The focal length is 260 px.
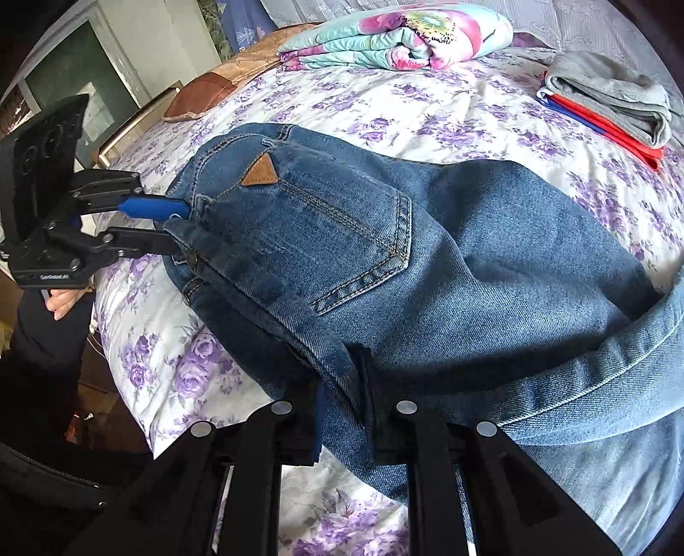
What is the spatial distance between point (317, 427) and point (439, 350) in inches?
2.28

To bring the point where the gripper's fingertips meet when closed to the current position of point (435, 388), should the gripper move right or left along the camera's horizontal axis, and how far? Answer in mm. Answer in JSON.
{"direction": "right", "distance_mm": 37}

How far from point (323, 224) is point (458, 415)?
10.4 centimetres

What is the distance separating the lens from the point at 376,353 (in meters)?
0.110

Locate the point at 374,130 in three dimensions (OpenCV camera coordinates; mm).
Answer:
(29, -151, 214)

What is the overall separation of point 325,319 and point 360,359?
0.081ft

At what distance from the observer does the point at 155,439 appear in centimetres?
12.6

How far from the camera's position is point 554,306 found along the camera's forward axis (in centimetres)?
8.8

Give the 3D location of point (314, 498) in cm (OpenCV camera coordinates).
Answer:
(-1.4, 9.6, 9.5)

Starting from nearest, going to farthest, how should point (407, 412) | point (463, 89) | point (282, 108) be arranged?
point (407, 412)
point (463, 89)
point (282, 108)

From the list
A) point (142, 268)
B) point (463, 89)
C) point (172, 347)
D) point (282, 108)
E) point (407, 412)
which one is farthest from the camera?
point (282, 108)

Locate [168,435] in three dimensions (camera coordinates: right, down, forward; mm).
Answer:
(-116, 95, 126)

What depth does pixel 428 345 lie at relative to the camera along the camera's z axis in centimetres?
10.3

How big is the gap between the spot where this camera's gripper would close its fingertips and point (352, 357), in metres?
0.023

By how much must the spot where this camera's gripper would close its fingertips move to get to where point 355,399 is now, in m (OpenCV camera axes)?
(0.003, 0.005, -0.034)

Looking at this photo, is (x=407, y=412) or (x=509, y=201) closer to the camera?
(x=407, y=412)

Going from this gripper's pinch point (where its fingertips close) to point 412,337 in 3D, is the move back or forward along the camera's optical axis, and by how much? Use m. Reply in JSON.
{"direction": "back", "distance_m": 0.023}

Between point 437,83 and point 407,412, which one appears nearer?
point 407,412

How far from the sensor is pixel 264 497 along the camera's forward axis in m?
0.044

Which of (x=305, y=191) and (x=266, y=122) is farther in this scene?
(x=266, y=122)

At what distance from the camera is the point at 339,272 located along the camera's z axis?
12.1cm

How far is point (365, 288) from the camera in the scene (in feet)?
0.384

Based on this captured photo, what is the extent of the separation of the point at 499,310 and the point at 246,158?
0.168 meters

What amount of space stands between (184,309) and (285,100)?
34.5 centimetres

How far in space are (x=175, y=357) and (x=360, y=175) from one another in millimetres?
164

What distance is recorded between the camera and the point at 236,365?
0.140 meters

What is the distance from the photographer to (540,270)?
4.05 inches
